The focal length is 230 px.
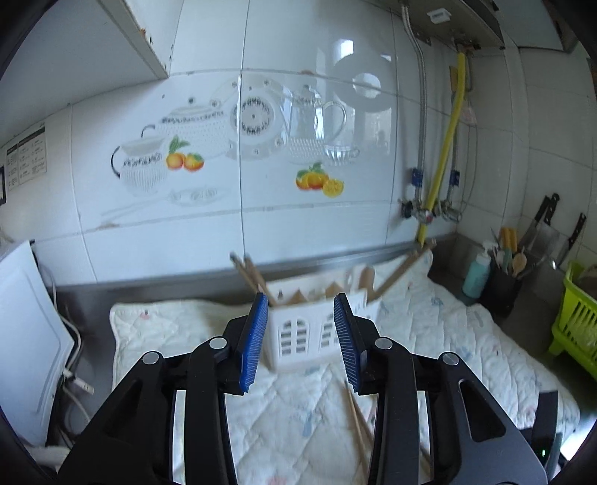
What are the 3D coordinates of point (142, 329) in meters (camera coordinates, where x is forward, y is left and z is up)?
(0.348, 0.310, -0.172)

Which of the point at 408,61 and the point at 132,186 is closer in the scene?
the point at 132,186

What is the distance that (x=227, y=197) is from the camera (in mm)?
376

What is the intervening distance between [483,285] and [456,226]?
0.23 m

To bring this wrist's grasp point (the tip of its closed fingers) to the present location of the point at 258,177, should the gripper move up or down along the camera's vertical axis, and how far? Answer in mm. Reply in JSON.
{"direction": "up", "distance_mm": 145}

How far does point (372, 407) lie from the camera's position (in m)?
0.26

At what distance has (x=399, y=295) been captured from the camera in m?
0.53

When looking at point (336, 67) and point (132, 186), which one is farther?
point (336, 67)

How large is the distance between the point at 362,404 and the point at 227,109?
1.659 ft

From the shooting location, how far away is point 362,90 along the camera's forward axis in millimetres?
378

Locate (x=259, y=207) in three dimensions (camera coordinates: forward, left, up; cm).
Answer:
(40.2, 7.4, 5.9)

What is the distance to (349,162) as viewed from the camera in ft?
1.41

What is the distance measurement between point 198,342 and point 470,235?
0.79 m

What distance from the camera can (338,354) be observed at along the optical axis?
1.170 ft

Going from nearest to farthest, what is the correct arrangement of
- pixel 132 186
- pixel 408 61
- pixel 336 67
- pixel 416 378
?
pixel 416 378 → pixel 132 186 → pixel 336 67 → pixel 408 61

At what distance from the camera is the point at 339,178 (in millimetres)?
434

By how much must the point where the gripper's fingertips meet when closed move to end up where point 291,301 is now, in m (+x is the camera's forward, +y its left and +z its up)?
(0.207, 0.014, -0.056)

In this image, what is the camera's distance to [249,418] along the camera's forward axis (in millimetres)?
246

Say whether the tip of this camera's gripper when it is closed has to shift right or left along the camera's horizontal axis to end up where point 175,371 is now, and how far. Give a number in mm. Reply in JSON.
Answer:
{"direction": "left", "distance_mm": 42}

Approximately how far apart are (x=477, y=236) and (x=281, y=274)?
0.60 m

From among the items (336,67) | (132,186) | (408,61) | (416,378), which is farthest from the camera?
(408,61)

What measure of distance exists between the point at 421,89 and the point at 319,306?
47.7 cm

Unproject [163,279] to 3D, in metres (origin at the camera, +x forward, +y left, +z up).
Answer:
(0.371, 0.256, -0.071)

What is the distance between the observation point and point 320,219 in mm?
454

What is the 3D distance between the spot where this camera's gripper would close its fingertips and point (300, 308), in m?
0.16

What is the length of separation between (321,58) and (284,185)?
0.26m

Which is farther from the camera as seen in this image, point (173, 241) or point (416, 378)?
point (173, 241)
